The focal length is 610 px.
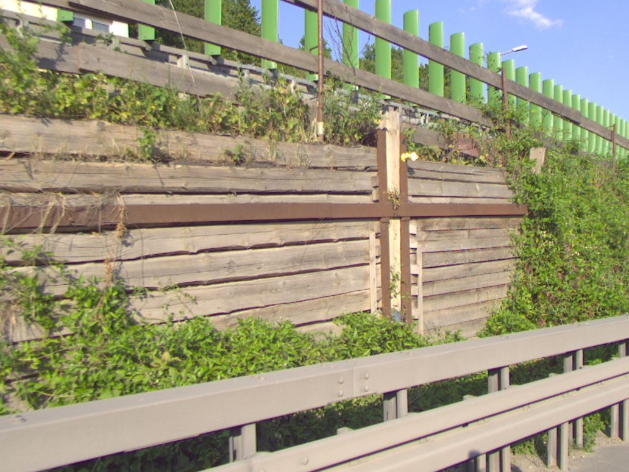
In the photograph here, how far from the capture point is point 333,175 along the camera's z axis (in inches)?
171

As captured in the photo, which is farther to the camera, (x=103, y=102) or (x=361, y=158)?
(x=361, y=158)

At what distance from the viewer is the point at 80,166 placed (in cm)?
313

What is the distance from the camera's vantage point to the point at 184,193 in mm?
3533

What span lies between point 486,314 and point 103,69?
12.9ft

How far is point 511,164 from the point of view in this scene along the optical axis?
19.9 feet

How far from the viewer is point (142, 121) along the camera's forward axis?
3.51m

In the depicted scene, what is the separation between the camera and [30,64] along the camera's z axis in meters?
3.13

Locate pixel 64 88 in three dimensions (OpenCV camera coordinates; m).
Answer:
(-1.36, -0.77, 3.27)

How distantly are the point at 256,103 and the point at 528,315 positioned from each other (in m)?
3.50

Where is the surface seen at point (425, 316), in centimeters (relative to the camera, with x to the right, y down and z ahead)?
(92, 64, 503)

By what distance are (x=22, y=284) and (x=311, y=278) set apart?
1857mm

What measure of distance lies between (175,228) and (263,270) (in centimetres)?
66

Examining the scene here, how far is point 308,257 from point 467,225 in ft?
6.35

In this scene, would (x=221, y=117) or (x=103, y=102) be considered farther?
(x=221, y=117)

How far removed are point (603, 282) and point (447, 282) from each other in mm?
1973

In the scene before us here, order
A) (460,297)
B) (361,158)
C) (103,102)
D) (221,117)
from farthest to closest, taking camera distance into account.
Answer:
(460,297) → (361,158) → (221,117) → (103,102)

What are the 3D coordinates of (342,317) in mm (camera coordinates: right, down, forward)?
(205, 567, 4381)

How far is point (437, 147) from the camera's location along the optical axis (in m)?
5.32

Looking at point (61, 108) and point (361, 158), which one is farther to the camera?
point (361, 158)

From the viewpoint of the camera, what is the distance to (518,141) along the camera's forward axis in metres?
6.31

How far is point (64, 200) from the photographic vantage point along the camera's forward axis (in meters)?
3.08

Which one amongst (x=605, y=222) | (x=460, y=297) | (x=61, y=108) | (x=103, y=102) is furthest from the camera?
(x=605, y=222)
